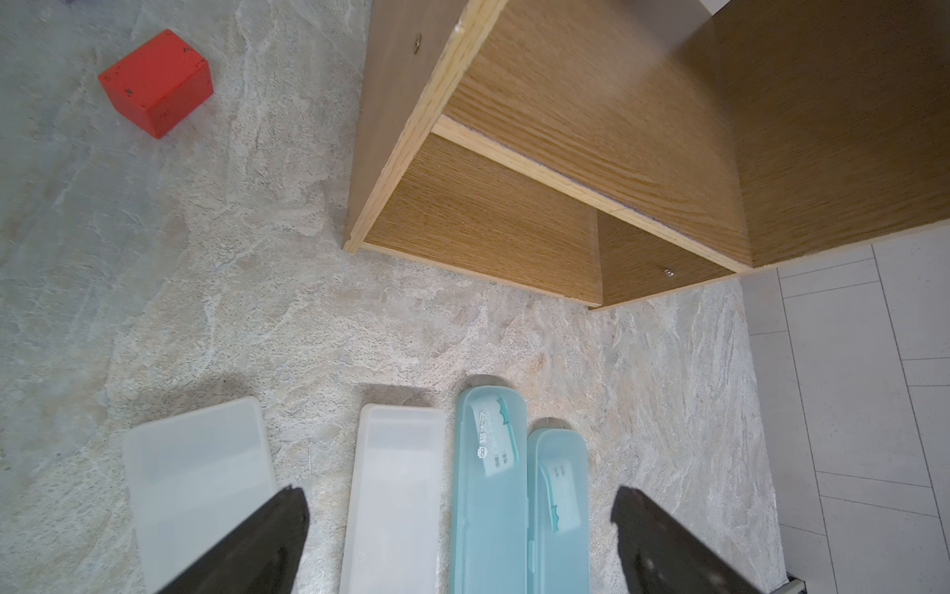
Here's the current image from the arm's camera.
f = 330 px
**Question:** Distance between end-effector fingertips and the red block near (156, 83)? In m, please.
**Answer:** Distance is 0.298 m.

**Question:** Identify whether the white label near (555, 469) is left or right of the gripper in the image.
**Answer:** Right, I think.

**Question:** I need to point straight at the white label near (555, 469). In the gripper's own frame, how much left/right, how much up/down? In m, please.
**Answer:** Shift 0.095 m right and 0.199 m down.

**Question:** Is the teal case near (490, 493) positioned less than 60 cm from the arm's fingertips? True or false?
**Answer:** True

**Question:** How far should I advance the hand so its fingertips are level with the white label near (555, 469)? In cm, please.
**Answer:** 17.1 cm in the pointing direction.

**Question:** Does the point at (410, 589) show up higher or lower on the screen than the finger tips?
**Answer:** In the picture, the point at (410, 589) appears lower than the finger tips.

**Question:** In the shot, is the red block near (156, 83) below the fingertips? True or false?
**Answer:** False.

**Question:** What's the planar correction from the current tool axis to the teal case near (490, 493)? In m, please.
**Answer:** The gripper should go 0.025 m right and 0.184 m down.

